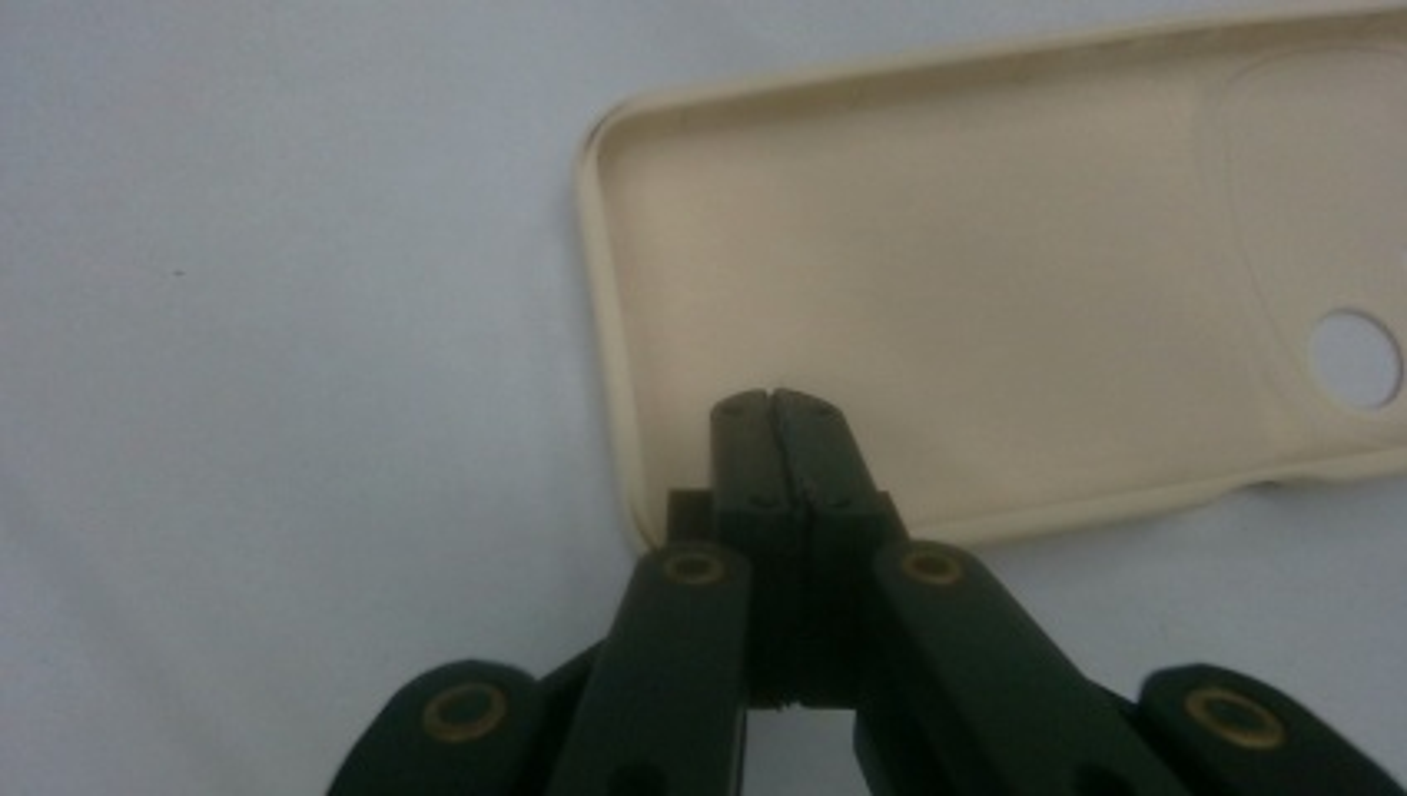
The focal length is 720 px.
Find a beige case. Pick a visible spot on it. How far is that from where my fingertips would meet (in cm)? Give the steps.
Where the fingertips would meet: pixel (759, 440), depth ~ 11.2 cm
Beige case: pixel (1023, 243), depth ~ 12.9 cm
Forward = object depth - fingertip depth = 12.9 - 11.2 = 1.7 cm
Right of the fingertips ~ 4.9 cm
Down from the fingertips ~ -3.4 cm
Straight-line distance = sqrt(forward**2 + right**2 + down**2) = sqrt(1.7**2 + 4.9**2 + (-3.4)**2) = 6.2 cm
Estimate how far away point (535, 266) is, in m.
0.127
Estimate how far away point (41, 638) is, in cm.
11.5
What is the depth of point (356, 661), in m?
0.115
